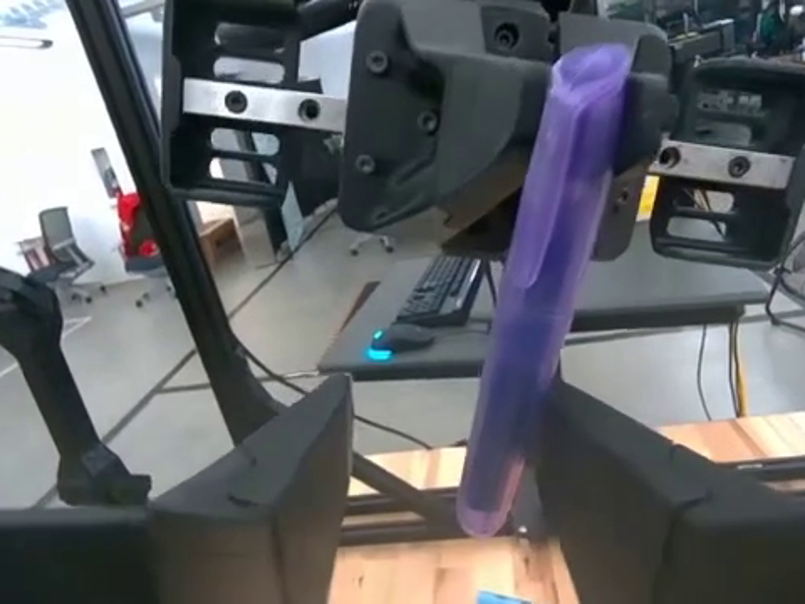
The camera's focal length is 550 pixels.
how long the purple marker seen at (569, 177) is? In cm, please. Best guess, 8.8 centimetres.
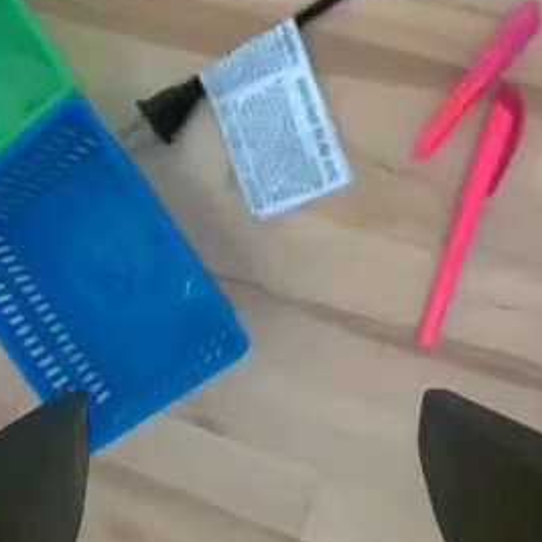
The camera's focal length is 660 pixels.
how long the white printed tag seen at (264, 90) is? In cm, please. Best guess, 8.9 centimetres.
